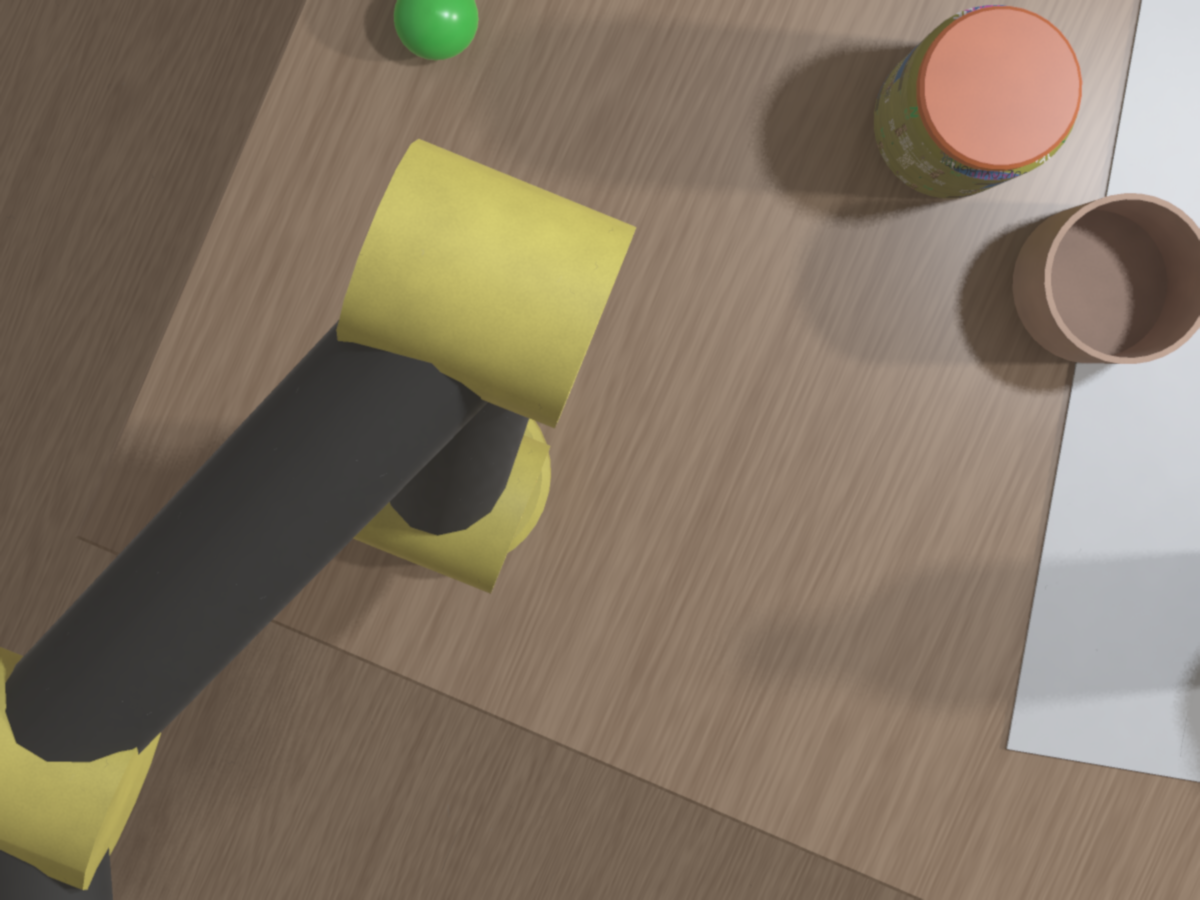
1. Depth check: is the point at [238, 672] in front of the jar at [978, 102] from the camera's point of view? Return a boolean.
false
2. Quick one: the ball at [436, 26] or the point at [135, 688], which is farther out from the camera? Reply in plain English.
In this photo, of the point at [135, 688] and the ball at [436, 26], the more distant one is the ball at [436, 26].
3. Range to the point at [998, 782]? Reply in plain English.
Relative to the camera, the point at [998, 782] sits at a depth of 45.9 inches.
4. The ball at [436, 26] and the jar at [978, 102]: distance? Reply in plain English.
Measured in 3D, the distance from the ball at [436, 26] to the jar at [978, 102] is 11.0 inches.
